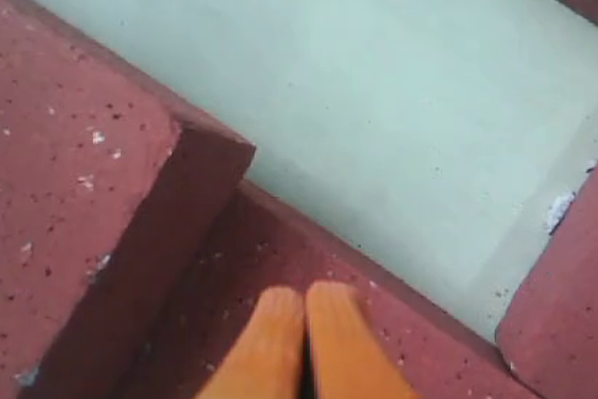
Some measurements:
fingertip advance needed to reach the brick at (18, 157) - 0.066 metres.
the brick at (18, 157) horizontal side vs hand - Left.
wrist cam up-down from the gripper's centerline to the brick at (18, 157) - Up by 0.008 metres.
